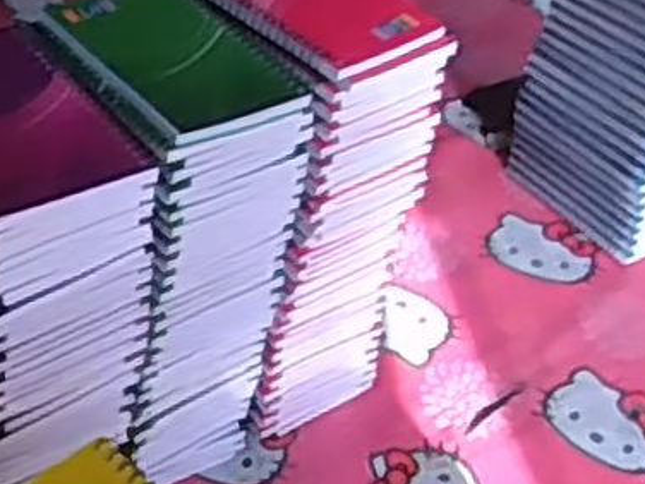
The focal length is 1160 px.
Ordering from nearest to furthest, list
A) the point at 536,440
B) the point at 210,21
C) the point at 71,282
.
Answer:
the point at 71,282 → the point at 210,21 → the point at 536,440

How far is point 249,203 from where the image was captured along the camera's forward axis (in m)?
0.59

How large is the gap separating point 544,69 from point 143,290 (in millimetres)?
493

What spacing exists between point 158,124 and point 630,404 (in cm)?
45.8

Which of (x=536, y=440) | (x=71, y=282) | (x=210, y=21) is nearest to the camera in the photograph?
(x=71, y=282)

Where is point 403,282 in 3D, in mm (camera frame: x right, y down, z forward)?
(60, 29, 897)

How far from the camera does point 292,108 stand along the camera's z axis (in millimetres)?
573

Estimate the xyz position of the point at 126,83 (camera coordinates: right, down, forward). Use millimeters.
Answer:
(-94, -76, 545)

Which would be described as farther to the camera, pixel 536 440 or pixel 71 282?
pixel 536 440

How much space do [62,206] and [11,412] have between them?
115 millimetres

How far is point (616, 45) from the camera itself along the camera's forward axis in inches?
34.92

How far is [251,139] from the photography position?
0.56 meters

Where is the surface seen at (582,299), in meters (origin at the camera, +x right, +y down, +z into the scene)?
(0.197, 0.042, 0.926)

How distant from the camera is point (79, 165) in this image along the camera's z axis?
0.50 meters

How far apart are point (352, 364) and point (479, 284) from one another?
0.17m

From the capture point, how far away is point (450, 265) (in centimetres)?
91.9

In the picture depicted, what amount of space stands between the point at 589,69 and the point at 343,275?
0.32 metres

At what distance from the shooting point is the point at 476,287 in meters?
0.91

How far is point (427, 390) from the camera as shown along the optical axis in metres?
0.82

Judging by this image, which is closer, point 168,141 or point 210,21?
point 168,141

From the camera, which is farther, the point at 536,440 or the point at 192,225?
the point at 536,440

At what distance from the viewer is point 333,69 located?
584mm

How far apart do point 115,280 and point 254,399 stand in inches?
8.59
